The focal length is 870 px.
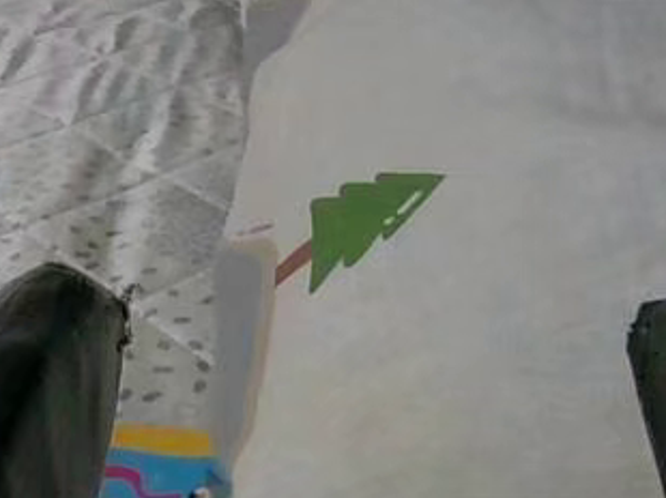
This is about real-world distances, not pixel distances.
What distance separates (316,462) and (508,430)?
0.158ft

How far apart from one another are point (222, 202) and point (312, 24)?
174 millimetres

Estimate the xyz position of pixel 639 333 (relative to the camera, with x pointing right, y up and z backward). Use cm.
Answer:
(3.6, -1.0, -10.3)

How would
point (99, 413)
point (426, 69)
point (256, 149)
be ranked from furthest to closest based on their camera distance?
point (256, 149) > point (426, 69) > point (99, 413)

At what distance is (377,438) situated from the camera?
201 millimetres

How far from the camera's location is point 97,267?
471mm

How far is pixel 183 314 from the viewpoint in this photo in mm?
437

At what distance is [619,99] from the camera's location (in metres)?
0.24

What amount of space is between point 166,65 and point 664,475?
2.183 ft

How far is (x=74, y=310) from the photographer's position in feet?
0.28

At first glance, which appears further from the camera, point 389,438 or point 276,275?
point 276,275

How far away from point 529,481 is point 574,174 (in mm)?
82

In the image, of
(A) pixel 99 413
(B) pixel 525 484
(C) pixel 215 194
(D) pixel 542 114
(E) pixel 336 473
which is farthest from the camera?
(C) pixel 215 194

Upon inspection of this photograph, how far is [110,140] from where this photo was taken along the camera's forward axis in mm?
601

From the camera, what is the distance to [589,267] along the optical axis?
0.20m

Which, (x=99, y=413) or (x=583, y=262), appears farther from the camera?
(x=583, y=262)

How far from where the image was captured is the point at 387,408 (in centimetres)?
20.4

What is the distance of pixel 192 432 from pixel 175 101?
0.35 metres

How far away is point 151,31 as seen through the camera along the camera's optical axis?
0.78 m

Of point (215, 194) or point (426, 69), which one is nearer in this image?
point (426, 69)

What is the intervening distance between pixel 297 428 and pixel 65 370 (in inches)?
5.74

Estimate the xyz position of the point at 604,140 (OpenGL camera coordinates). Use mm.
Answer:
(69, 27, -228)

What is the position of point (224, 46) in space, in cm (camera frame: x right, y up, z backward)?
(-9.3, 17.2, -75.3)
